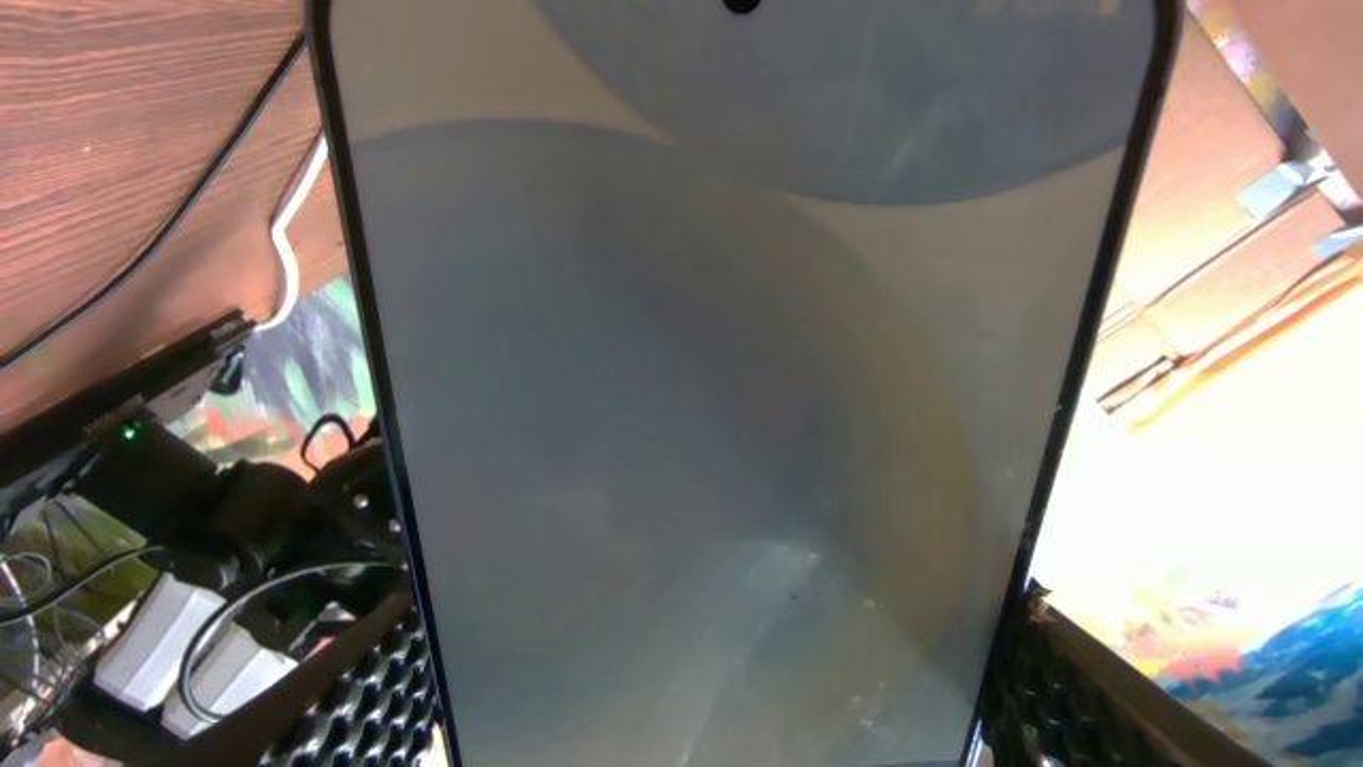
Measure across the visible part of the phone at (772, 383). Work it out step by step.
True span ≈ 7.4 cm
Edges: (375, 383), (1080, 383)
Span in pixels = 1080 - 375 = 705 px
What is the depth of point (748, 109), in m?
0.062
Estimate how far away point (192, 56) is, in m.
0.299
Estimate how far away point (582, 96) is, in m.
0.063
